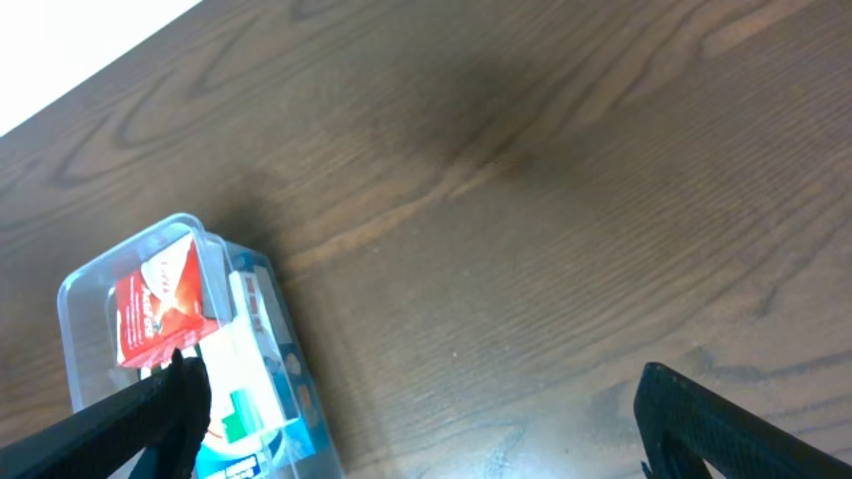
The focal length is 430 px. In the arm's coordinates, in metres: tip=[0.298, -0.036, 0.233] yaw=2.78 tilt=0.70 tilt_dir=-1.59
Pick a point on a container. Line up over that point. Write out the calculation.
Container: at (179, 290)
Spot straight below the gripper: (510, 353)
Error right in the picture ≈ -0.224 m
Error up in the picture ≈ 0.041 m
Picture right, in the arm's axes = (cos(yaw), sin(yaw)) = (cos(2.78), sin(2.78)) = (-0.935, 0.354)
Picture up, in the arm's axes = (-sin(yaw), cos(yaw)) = (-0.354, -0.935)
Move = error right · picture right + error up · picture up = -0.224 · (-0.935, 0.354) + 0.041 · (-0.354, -0.935) = (0.195, -0.118) m
New position = tip + move = (0.298, -0.036) + (0.195, -0.118) = (0.493, -0.154) m
Length of the move = √(0.195² + (-0.118)²) = 0.228 m
Lined up already (within 0.02 m)? 0.228 ≥ 0.02, so no
